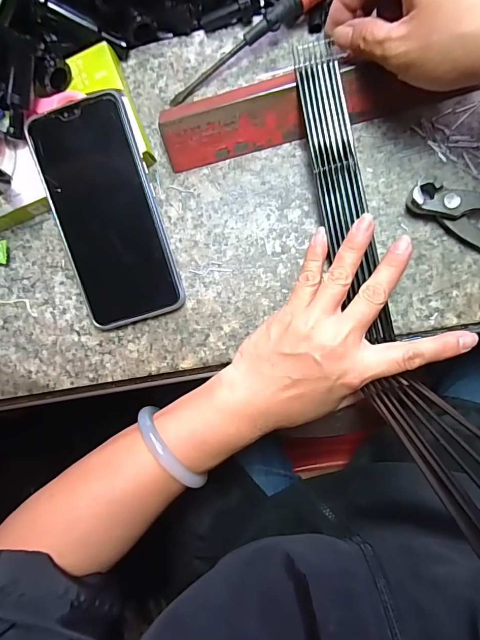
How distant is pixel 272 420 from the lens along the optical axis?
268mm

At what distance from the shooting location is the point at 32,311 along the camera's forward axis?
0.318m

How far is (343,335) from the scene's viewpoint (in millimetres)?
254

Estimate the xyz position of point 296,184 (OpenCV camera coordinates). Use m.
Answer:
(0.042, -0.101, 0.303)

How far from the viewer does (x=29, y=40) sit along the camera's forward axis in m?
0.271

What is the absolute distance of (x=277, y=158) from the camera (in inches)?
12.04

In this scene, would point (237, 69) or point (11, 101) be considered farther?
point (237, 69)

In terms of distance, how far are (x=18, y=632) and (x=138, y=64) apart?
1.305 ft

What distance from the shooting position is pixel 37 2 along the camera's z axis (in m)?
0.289

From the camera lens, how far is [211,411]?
0.265 m

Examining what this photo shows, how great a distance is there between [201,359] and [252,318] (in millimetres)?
50

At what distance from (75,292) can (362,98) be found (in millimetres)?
258

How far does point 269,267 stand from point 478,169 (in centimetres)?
16.3

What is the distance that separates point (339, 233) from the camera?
0.927ft

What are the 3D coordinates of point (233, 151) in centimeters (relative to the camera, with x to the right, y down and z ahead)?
(-0.5, -12.7, 30.5)

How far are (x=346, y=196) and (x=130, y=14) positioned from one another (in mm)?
213

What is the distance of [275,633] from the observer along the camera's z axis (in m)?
0.211

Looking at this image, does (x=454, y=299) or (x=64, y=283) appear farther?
(x=64, y=283)

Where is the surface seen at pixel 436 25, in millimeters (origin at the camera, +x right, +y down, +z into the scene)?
(103, -154, 217)

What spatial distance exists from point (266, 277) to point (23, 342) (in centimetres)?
20.3
